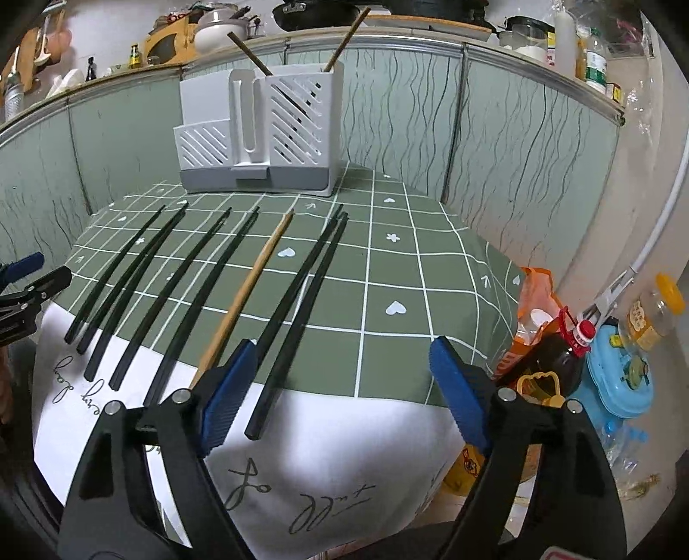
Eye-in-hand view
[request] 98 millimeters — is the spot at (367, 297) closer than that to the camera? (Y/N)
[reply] N
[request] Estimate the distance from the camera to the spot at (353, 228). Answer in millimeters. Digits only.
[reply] 279
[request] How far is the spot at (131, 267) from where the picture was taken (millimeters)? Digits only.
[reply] 211
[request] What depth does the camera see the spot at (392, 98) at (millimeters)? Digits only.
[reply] 512
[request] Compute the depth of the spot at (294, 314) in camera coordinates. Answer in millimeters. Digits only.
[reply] 185
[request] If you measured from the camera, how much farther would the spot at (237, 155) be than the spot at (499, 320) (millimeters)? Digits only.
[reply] 93
